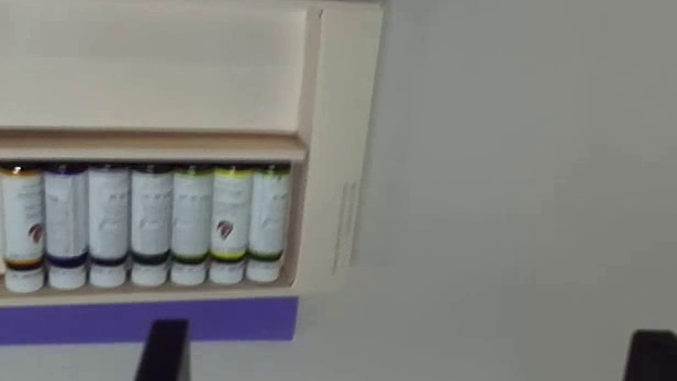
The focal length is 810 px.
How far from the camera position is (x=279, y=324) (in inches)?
21.22

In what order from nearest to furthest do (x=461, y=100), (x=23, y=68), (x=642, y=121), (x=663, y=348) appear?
(x=663, y=348) → (x=23, y=68) → (x=461, y=100) → (x=642, y=121)

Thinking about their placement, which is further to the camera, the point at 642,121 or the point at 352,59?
the point at 642,121

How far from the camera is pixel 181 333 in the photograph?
14.2 cm

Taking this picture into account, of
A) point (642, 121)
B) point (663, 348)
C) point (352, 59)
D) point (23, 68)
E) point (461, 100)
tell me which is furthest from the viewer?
point (642, 121)

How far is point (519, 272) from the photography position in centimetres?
60.7

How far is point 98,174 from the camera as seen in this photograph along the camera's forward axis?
17.28 inches

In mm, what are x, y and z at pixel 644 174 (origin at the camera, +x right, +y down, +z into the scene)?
(221, -10, 615)

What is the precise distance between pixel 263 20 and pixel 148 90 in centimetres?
7.7

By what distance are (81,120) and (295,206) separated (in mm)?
138

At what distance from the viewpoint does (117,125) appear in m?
0.457

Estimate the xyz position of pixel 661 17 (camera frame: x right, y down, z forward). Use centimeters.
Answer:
(21.1, -11.3, 57.1)

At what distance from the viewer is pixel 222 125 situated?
480 mm

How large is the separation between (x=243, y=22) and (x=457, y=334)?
0.287 m

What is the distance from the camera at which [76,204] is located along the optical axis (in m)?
0.440

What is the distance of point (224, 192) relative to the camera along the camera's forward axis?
0.468 meters

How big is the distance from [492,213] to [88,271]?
0.924 feet

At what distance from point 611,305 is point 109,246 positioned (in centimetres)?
40.2

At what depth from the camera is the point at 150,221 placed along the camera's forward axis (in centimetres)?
45.9

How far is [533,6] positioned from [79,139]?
0.294 m

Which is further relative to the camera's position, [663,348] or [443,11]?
[443,11]

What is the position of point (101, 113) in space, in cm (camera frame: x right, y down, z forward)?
(-13.5, -4.4, 45.2)

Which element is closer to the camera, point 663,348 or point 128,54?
point 663,348
